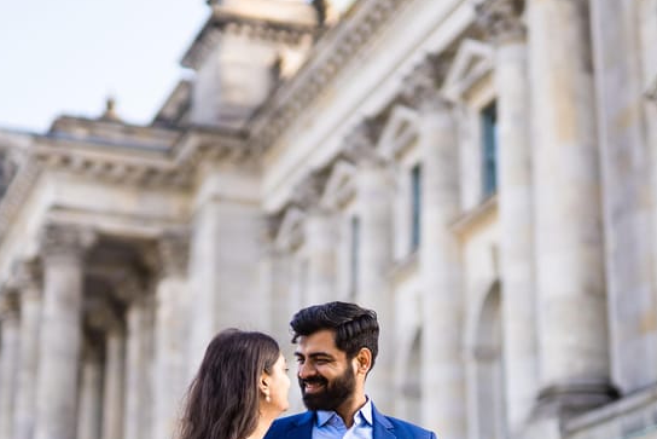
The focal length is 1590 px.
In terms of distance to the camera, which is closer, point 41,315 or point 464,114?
point 464,114

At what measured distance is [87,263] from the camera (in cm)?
4778

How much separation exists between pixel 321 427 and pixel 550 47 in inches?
731

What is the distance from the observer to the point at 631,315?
22439 mm

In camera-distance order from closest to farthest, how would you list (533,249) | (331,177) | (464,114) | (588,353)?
(588,353) < (533,249) < (464,114) < (331,177)

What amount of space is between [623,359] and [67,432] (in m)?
23.4

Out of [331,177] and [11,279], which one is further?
[11,279]

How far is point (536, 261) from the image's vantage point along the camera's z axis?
24295 millimetres

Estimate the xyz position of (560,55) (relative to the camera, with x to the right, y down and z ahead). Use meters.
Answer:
(3.40, -2.40, 23.39)

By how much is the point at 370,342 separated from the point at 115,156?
38275 mm

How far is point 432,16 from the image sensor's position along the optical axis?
107 ft

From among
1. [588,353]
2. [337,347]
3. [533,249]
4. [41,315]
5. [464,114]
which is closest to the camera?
[337,347]

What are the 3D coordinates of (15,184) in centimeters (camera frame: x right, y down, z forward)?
(-922, -103, 4680)

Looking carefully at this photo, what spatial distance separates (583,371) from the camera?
71.1ft

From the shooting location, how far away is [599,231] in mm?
22796

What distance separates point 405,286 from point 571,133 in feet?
38.0

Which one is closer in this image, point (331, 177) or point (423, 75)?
point (423, 75)

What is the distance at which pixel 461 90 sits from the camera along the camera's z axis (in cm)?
3157

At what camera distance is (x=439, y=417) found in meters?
30.1

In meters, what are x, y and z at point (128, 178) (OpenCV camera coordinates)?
(-5.49, -1.13, 43.70)

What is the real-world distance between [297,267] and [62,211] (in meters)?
6.96

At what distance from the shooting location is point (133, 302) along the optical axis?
48.8 m

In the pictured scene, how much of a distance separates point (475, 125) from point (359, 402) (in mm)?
26133
